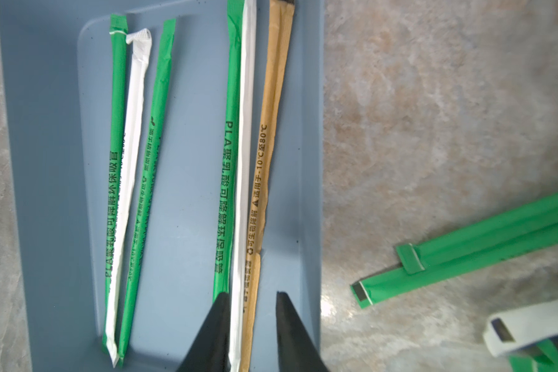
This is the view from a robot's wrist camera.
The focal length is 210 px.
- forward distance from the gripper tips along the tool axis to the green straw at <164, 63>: 93 mm.
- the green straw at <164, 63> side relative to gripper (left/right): Left.
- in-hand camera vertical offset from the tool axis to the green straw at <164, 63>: Up 92 mm.
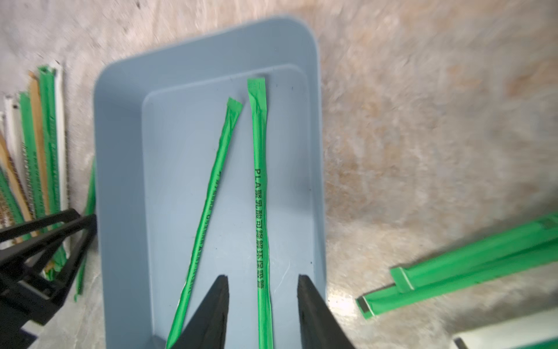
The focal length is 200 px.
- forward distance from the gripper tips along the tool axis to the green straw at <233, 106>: 108 mm.
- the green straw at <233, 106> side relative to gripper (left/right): Left.
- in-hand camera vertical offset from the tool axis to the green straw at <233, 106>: Up 63 mm.
